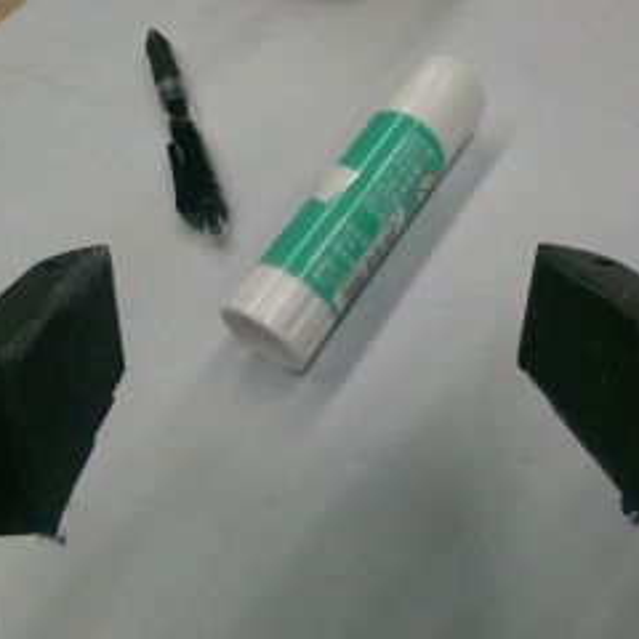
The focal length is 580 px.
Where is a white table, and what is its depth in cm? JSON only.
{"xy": [592, 121], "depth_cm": 16.7}
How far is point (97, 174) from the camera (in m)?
0.229
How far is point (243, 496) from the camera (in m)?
0.137
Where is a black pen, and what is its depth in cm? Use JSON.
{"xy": [182, 131], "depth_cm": 21.1}
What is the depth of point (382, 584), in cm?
11.8
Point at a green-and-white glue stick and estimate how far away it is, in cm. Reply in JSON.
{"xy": [355, 211], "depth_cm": 14.5}
